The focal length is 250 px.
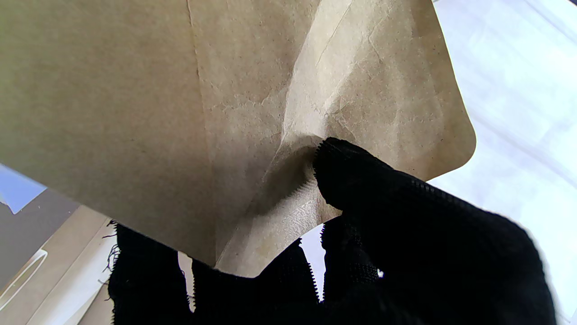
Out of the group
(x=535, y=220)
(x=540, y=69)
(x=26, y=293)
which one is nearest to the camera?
(x=26, y=293)

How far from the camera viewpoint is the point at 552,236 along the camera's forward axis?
56.0 cm

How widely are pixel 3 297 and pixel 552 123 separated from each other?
126.6cm

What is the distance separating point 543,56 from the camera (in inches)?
27.81

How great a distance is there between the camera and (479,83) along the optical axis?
0.646 metres

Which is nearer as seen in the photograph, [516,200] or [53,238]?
[53,238]

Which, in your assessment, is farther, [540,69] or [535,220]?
[540,69]

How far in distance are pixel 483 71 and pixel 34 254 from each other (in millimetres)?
1071

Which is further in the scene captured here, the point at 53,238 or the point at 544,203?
the point at 544,203

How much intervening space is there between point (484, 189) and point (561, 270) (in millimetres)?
252

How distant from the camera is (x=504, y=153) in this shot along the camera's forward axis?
0.597m

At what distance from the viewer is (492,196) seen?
0.562 m

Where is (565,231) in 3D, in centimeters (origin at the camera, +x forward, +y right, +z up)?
(56.9, 66.6, -16.3)

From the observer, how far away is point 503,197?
22.24 inches

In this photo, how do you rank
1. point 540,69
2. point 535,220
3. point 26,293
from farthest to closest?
point 540,69 > point 535,220 > point 26,293

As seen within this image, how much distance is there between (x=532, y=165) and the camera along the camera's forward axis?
60.0cm

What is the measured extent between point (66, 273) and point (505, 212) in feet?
3.006

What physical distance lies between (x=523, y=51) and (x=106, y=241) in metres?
1.166

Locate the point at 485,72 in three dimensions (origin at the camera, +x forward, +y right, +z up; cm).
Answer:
(65.8, 54.3, 24.2)

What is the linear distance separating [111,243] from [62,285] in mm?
97

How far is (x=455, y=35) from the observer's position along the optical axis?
67.0 cm

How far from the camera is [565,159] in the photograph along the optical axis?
0.622 meters

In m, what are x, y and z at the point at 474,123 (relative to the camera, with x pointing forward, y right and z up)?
(0.609, 0.475, 0.097)
